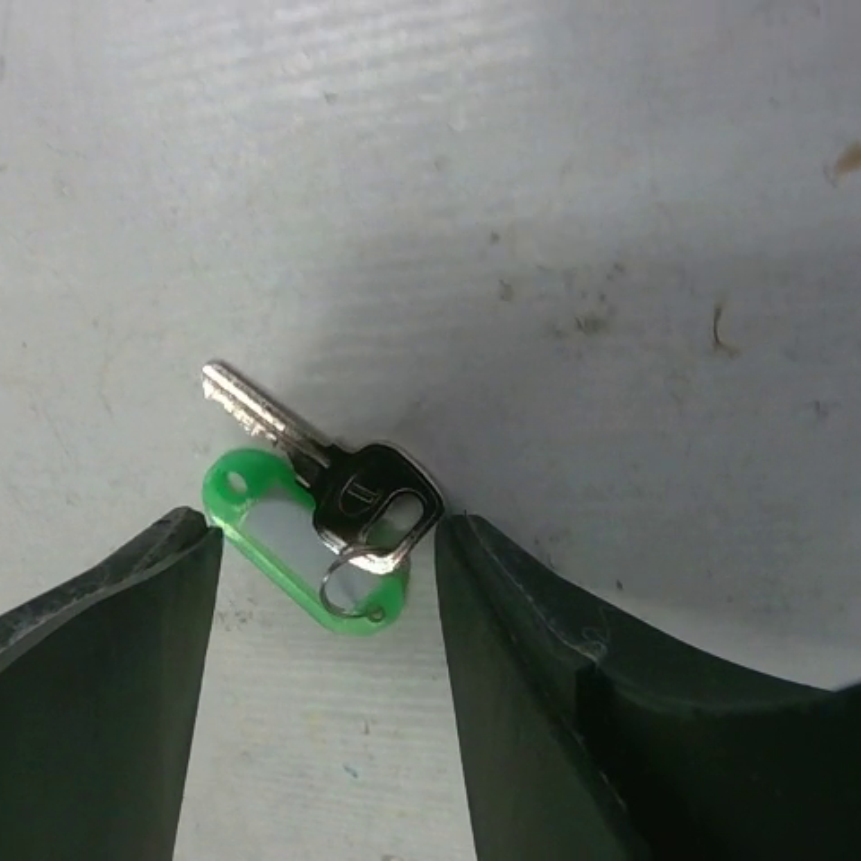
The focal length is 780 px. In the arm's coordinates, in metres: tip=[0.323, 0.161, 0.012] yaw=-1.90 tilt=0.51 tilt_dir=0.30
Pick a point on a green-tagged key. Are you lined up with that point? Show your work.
Green-tagged key: at (359, 490)
Spot straight below the gripper: (329, 515)
Offset right in the picture ≈ 0.006 m
Offset up in the picture ≈ 0.005 m
Picture right, in the arm's axes = (cos(yaw), sin(yaw)) = (cos(-1.90), sin(-1.90)) = (-0.323, -0.946)
Picture up, in the arm's axes = (-sin(yaw), cos(yaw)) = (0.946, -0.323)
Move = offset right × picture right + offset up × picture up = 0.006 × (-0.323, -0.946) + 0.005 × (0.946, -0.323) = (0.003, -0.007) m
Target = tip + move = (0.323, 0.161) + (0.003, -0.007) = (0.326, 0.154) m
Distance to move = √(0.003² + (-0.007)²) = 0.008 m
Lined up (within 0.02 m)? 0.008 < 0.02, so yes
